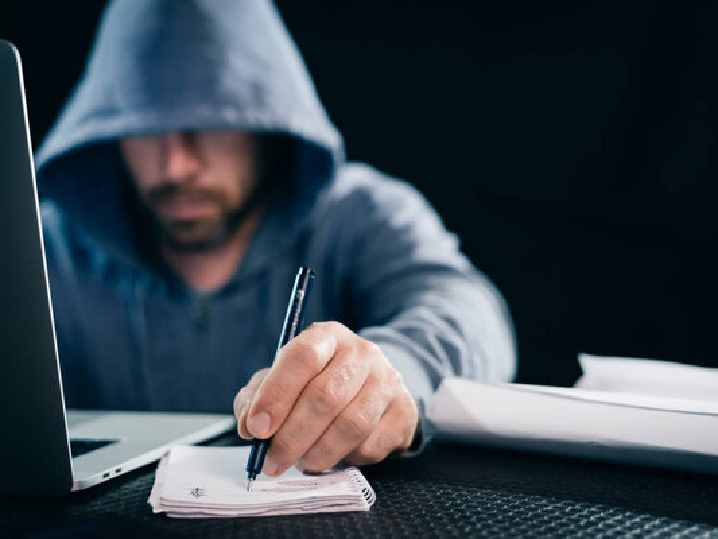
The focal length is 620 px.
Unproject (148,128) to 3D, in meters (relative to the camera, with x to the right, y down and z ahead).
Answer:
(-0.41, -0.28, 1.23)

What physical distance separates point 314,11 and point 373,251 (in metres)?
0.86

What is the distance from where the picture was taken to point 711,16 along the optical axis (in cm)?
162

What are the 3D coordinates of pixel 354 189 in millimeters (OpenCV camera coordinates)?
(-10, -204, 1586)

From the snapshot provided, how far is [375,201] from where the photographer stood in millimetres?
1557

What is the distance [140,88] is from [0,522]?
998 mm

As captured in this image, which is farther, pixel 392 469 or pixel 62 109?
pixel 62 109

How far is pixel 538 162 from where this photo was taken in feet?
5.76

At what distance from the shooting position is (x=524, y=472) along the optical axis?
550 millimetres

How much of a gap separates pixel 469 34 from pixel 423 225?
64cm

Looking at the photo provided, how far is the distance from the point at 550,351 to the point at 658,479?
1.27m

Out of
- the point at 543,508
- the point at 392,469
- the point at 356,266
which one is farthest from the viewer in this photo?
the point at 356,266

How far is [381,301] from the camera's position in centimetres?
135

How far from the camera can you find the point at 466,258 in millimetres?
1787

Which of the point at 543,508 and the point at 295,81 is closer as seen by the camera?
the point at 543,508

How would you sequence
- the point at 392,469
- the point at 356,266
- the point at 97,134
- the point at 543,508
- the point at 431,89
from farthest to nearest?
1. the point at 431,89
2. the point at 356,266
3. the point at 97,134
4. the point at 392,469
5. the point at 543,508

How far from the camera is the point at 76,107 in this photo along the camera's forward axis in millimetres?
1338

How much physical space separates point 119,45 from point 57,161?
12.1 inches

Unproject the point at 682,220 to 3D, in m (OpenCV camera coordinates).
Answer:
(0.87, -0.13, 1.67)

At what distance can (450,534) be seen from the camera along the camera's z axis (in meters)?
0.40

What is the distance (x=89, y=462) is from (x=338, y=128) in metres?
1.46

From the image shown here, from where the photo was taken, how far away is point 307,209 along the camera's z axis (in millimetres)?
1443

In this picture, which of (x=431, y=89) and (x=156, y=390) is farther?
(x=431, y=89)
